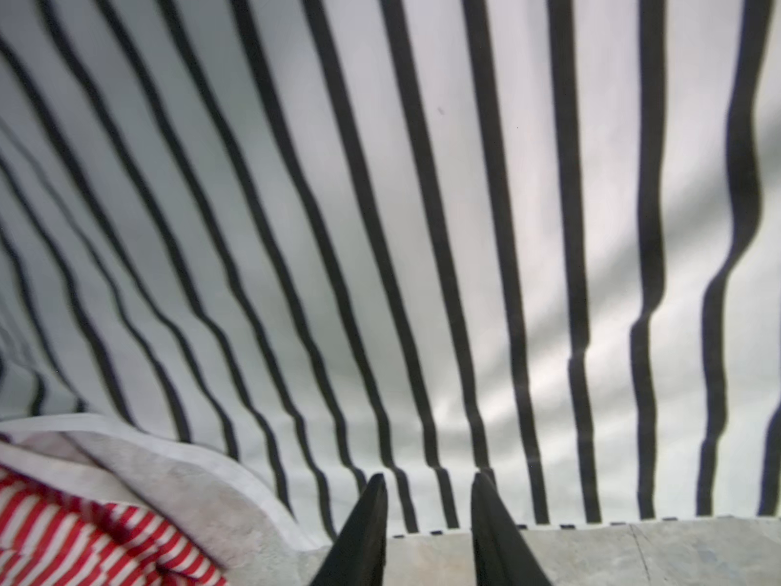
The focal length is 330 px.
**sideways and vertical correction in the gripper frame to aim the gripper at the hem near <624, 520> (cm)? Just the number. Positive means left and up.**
[-7.9, -4.3]

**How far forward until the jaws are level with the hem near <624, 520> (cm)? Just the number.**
1.7

